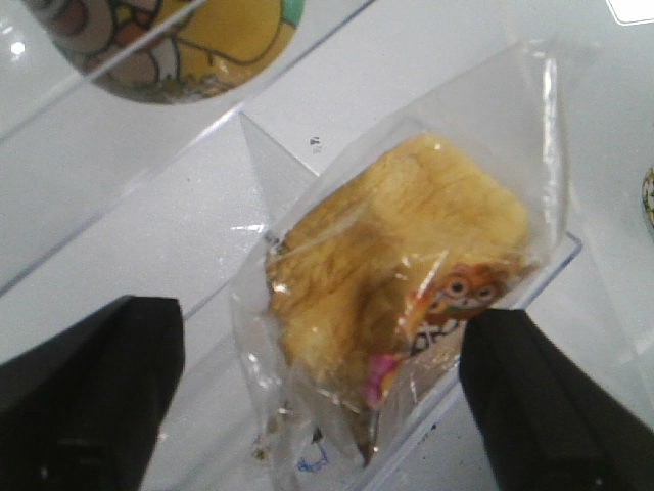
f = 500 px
Subtracting the depth of point (323, 283) from that of point (315, 63) gives 259 mm.
Subtracting the depth of point (456, 229) from that of point (31, 122) gives 264 mm.
Subtracting the depth of point (312, 337) from that of point (202, 264) gives 199 mm.
The distance between the lens and point (67, 281) is 321 mm.
